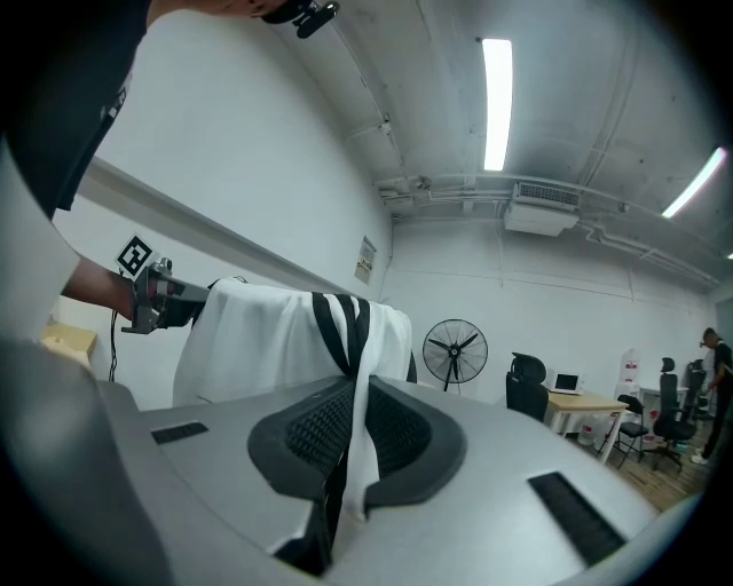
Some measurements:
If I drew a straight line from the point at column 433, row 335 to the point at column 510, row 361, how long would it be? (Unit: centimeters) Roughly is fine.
116cm
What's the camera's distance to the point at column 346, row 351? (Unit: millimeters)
105mm
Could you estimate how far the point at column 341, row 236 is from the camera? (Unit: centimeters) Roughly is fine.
179cm
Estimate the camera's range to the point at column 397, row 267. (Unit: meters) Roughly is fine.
2.87m
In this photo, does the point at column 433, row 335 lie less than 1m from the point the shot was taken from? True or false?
False
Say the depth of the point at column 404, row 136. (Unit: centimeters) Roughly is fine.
167cm
